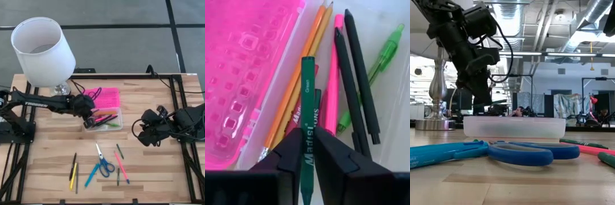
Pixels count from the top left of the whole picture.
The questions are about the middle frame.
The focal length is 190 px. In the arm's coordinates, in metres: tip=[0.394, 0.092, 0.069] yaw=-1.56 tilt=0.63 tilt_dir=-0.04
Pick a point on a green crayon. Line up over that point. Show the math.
Green crayon: pixel (308, 108)
Spot straight below the gripper: (300, 144)
Gap right in the picture ≈ -0.002 m
Gap up in the picture ≈ 0.014 m
Picture right, in the arm's axes = (cos(yaw), sin(yaw)) = (cos(-1.56), sin(-1.56)) = (0.011, -1.000)
Picture up, in the arm's axes = (-sin(yaw), cos(yaw)) = (1.000, 0.011)
Move = gap right × picture right + gap up × picture up = -0.002 × (0.011, -1.000) + 0.014 × (1.000, 0.011) = (0.014, 0.002) m
Target = tip + move = (0.394, 0.092) + (0.014, 0.002) = (0.408, 0.094) m
Distance to move = √(0.014² + 0.002²) = 0.014 m
Lined up already (within 0.02 m)? 0.014 < 0.02, so yes
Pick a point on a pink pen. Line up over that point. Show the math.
Pink pen: pixel (332, 85)
Spot straight below the gripper: (300, 144)
Gap right in the picture ≈ 0.031 m
Gap up in the picture ≈ 0.054 m
Picture right, in the arm's axes = (cos(yaw), sin(yaw)) = (cos(-1.56), sin(-1.56)) = (0.011, -1.000)
Picture up, in the arm's axes = (-sin(yaw), cos(yaw)) = (1.000, 0.011)
Move = gap right × picture right + gap up × picture up = 0.031 × (0.011, -1.000) + 0.054 × (1.000, 0.011) = (0.054, -0.030) m
Target = tip + move = (0.394, 0.092) + (0.054, -0.030) = (0.448, 0.062) m
Distance to move = √(0.054² + (-0.030)²) = 0.062 m
Lined up already (within 0.02 m)? 0.062 ≥ 0.02, so no
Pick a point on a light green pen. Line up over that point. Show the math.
Light green pen: pixel (381, 59)
Spot straight below the gripper: (300, 144)
Gap right in the picture ≈ 0.084 m
Gap up in the picture ≈ 0.084 m
Picture right, in the arm's axes = (cos(yaw), sin(yaw)) = (cos(-1.56), sin(-1.56)) = (0.011, -1.000)
Picture up, in the arm's axes = (-sin(yaw), cos(yaw)) = (1.000, 0.011)
Move = gap right × picture right + gap up × picture up = 0.084 × (0.011, -1.000) + 0.084 × (1.000, 0.011) = (0.085, -0.083) m
Target = tip + move = (0.394, 0.092) + (0.085, -0.083) = (0.479, 0.009) m
Distance to move = √(0.085² + (-0.083)²) = 0.119 m
Lined up already (within 0.02 m)? 0.119 ≥ 0.02, so no
